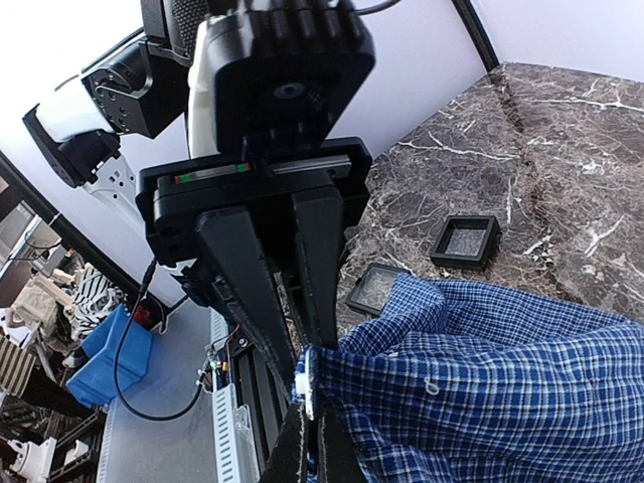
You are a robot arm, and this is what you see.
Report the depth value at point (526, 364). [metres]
0.118 m
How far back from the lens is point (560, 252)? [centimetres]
30.1 cm
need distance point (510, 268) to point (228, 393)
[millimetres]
409 mm
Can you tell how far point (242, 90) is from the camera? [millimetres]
66 mm
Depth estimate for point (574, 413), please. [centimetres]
10.8 cm
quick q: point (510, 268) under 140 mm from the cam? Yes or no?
No
